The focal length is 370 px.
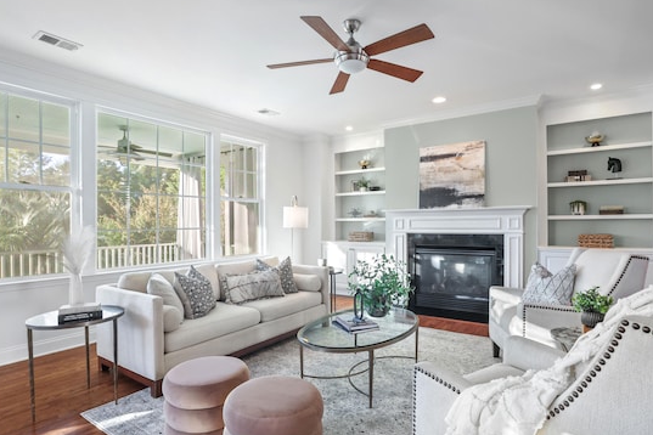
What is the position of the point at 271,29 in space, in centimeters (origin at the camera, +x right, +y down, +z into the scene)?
(-42, -144, 290)

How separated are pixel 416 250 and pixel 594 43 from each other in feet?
10.0

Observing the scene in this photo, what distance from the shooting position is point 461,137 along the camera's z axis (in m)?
4.97

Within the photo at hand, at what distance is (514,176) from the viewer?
4.60 m

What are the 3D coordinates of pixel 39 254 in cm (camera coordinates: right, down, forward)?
(-274, 36, 366)

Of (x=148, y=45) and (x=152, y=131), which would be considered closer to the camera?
(x=148, y=45)

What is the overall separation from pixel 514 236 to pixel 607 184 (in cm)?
120

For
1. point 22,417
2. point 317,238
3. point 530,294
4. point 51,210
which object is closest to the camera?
point 22,417

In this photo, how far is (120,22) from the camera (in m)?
2.82

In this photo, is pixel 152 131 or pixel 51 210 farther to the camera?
pixel 152 131

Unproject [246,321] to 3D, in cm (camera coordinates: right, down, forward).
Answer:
(-70, 91, 327)

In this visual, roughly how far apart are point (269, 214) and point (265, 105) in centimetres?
184

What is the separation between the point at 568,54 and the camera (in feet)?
10.8

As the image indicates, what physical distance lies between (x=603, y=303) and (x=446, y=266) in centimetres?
305

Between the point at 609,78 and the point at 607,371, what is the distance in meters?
4.06

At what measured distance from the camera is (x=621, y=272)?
2713mm

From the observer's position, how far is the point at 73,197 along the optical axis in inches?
152

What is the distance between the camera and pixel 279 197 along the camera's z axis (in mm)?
6185

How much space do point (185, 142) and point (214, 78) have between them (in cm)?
136

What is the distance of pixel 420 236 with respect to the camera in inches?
205

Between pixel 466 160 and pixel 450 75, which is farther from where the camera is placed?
pixel 466 160

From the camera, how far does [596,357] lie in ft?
3.39

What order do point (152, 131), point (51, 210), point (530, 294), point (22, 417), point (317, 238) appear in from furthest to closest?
1. point (317, 238)
2. point (152, 131)
3. point (51, 210)
4. point (530, 294)
5. point (22, 417)
